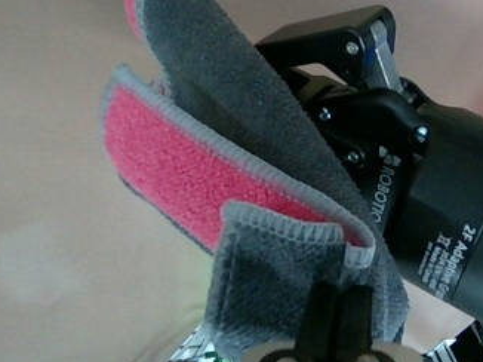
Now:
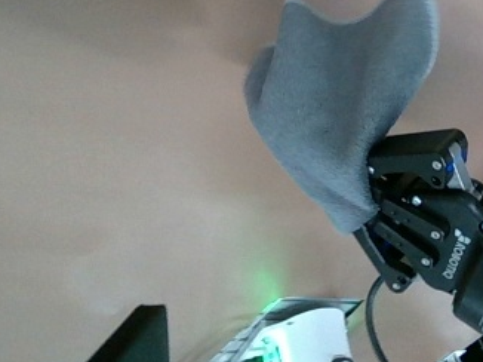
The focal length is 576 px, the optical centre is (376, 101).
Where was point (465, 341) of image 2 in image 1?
[455, 328]
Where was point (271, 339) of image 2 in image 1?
hidden
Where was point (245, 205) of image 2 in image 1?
hidden
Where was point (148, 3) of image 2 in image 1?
out of view
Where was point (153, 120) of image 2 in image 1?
[52, 67]
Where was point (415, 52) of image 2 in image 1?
moved
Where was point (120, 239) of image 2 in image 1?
[38, 216]
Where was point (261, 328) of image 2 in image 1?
hidden
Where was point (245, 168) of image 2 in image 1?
hidden
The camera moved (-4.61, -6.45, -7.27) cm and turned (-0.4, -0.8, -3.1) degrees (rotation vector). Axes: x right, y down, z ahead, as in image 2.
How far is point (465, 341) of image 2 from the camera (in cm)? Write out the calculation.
In image 1: (455, 328)
Lens distortion: small
Without the rotation = (455, 328) rotated by (0.4, 0.8, 3.1) degrees = (451, 328)
Parallax in x = 451 - 465 = -14 px
Pixels from centre = 451 - 376 = 75 px
Depth = (focal length × move right - pixels from centre × move ahead) / parallax = (576 × (-4.61) - 75 × (-7.27)) / (-14) = (-2655.36 - (-545.25)) / (-14) = -2110.11 / (-14) = 150.7 cm
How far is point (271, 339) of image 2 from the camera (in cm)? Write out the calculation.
In image 1: hidden, so can't triangulate
Estimated depth ≈ 89.9 cm
